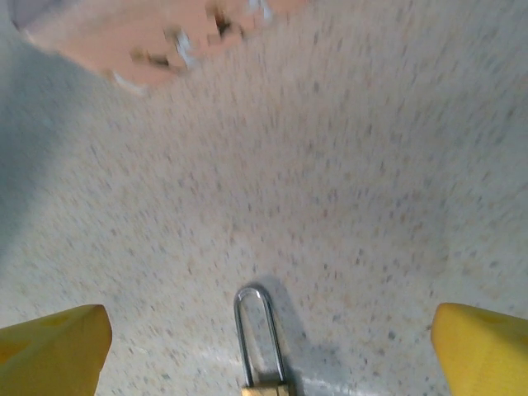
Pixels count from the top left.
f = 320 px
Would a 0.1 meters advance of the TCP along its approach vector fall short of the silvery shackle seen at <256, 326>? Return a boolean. false
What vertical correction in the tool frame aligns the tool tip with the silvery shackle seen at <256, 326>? down 0.080 meters
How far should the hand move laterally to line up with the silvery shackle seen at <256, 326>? left 0.007 meters
